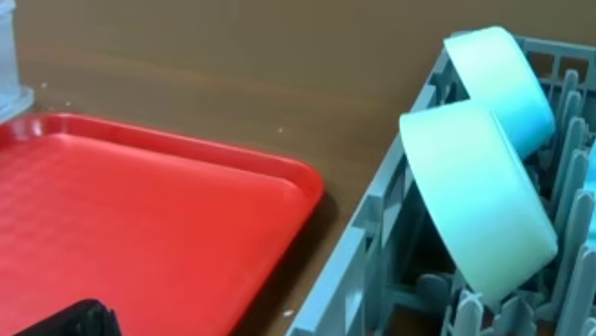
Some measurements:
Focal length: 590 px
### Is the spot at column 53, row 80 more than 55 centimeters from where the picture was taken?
Yes

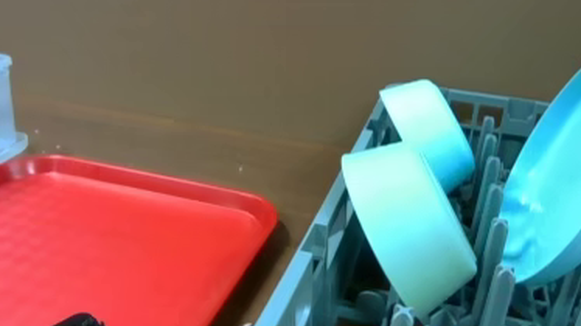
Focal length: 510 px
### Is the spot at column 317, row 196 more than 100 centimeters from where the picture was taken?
No

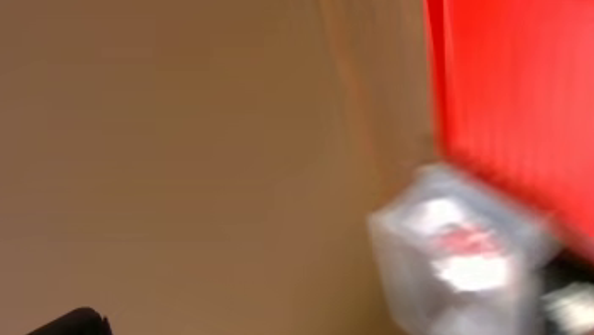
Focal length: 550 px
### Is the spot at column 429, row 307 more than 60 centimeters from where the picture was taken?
Yes

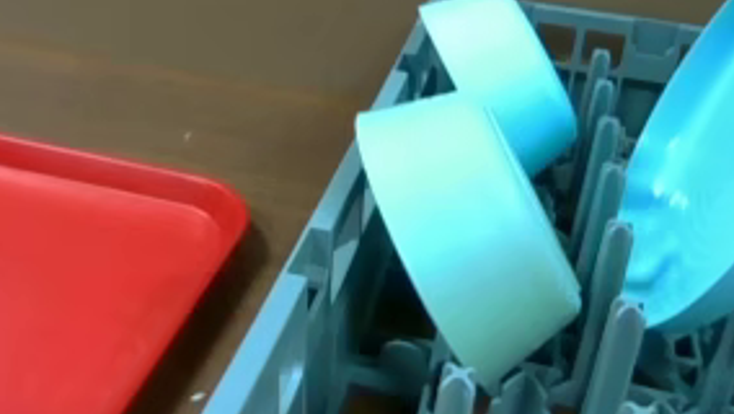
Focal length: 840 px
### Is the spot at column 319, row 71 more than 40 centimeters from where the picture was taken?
Yes

